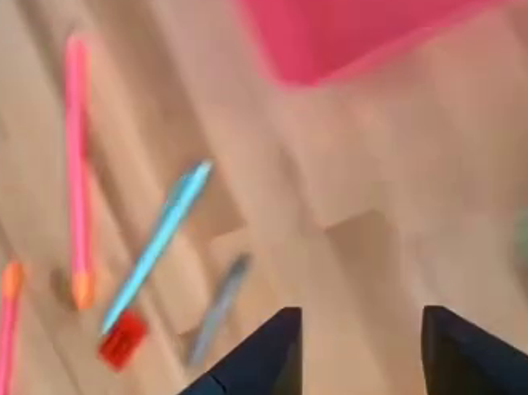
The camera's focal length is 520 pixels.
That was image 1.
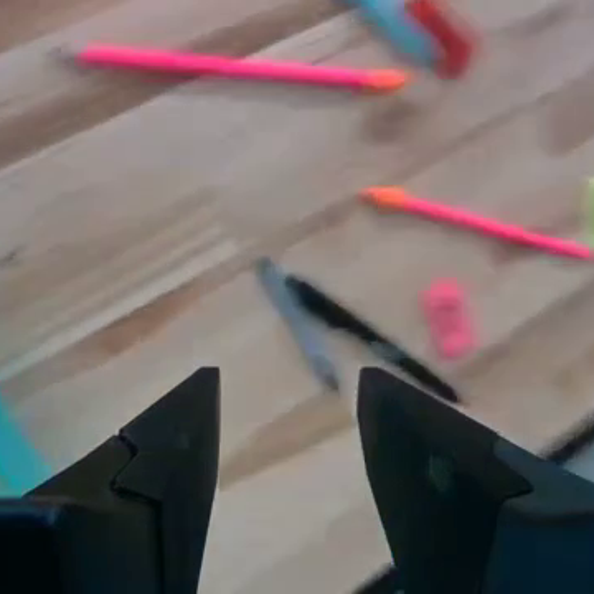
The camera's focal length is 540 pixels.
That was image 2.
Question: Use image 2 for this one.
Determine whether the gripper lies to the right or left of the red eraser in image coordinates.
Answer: Left

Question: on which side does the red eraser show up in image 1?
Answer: Left

